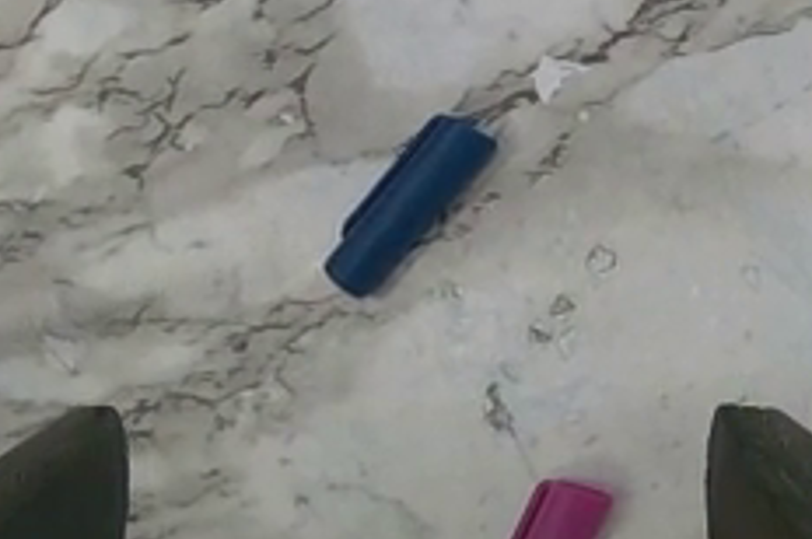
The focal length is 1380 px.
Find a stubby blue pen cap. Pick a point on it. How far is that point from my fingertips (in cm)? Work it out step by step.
Where the fingertips would meet: pixel (415, 435), depth ≈ 14.9 cm
Stubby blue pen cap: pixel (453, 152), depth ≈ 26.4 cm
Ahead = object depth − fingertip depth = 26.4 − 14.9 = 11.5 cm
Right of the fingertips ≈ 0.2 cm
Down from the fingertips ≈ -4.0 cm
Distance = √(ahead² + right² + down²) = √(11.5² + 0.2² + (-4.0)²) = 12.2 cm
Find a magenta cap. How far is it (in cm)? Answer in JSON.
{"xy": [561, 523], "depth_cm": 25.7}
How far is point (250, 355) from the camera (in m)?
0.287
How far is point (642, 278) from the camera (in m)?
0.264
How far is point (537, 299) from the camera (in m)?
0.270
